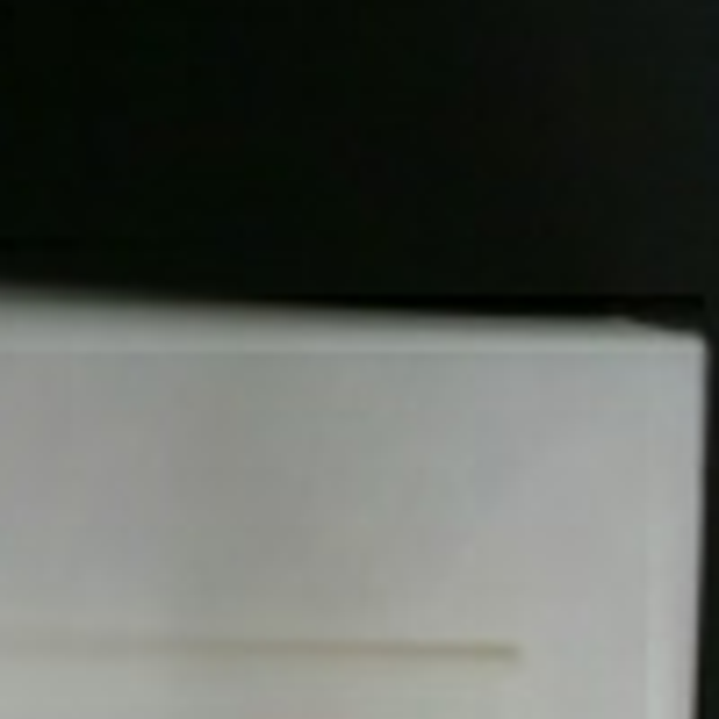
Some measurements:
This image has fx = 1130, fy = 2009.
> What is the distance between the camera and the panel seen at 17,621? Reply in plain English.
The camera is 12.2 centimetres from the panel seen at 17,621.
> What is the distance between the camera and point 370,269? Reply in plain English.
The camera is 15.3 centimetres from point 370,269.
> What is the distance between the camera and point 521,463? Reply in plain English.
The camera is 12.9 centimetres from point 521,463.
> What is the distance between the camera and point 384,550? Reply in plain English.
The camera is 12.7 centimetres from point 384,550.
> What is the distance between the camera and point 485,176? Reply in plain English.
The camera is 15.5 centimetres from point 485,176.
